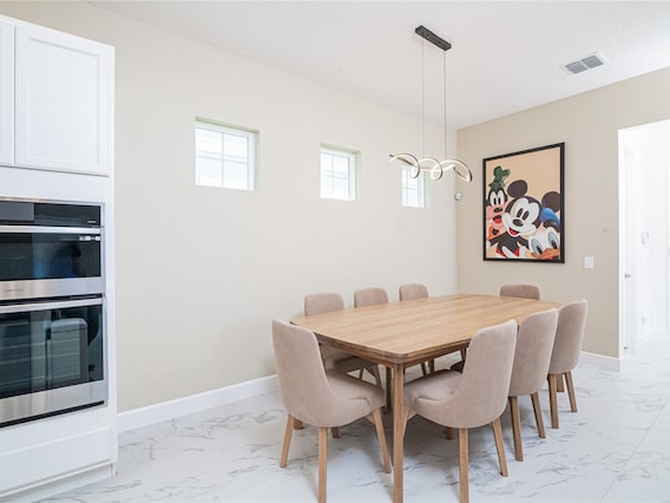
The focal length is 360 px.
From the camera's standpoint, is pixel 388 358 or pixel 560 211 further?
pixel 560 211

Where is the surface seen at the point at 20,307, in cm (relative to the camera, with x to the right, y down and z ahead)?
(-151, 27, 173)

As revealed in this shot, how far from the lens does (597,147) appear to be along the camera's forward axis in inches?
155

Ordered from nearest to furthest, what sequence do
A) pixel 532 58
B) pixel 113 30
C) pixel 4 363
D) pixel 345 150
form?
pixel 4 363 < pixel 113 30 < pixel 532 58 < pixel 345 150

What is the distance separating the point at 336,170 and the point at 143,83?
6.66 ft

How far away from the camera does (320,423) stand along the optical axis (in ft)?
5.92

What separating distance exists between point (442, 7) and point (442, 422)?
2669 millimetres

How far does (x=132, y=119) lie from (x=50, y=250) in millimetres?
1261

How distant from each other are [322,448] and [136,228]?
6.53 feet

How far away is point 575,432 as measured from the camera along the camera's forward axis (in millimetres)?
2483

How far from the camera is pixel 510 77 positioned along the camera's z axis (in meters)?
3.62

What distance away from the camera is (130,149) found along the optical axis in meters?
2.63

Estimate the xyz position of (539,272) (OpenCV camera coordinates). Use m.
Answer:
(2.49, 0.25, 4.43)

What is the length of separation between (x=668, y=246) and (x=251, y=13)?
560 centimetres

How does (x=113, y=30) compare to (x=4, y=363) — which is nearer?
(x=4, y=363)

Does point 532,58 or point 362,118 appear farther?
point 362,118

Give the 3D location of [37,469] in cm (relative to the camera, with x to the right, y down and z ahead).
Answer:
(-145, 106, 176)

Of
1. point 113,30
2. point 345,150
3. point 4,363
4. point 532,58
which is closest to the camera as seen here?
point 4,363

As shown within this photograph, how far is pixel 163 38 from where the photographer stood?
9.11ft

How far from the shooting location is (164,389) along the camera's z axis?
2763 millimetres

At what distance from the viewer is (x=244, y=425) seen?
8.68ft

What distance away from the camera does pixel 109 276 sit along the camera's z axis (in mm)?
1994

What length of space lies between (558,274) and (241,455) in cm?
390
